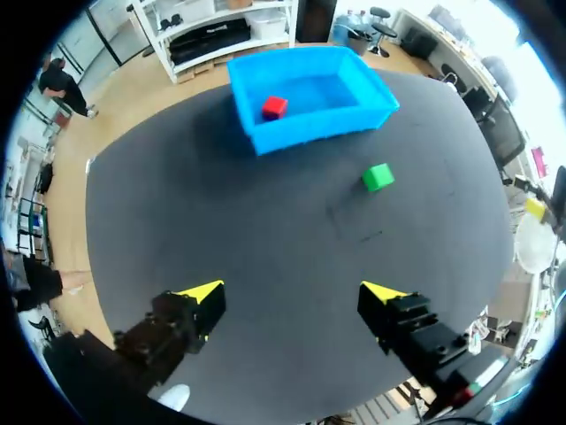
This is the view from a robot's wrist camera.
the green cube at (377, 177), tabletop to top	0.029m
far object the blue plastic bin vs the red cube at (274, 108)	The blue plastic bin
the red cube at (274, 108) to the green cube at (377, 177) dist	0.175m
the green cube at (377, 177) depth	0.232m
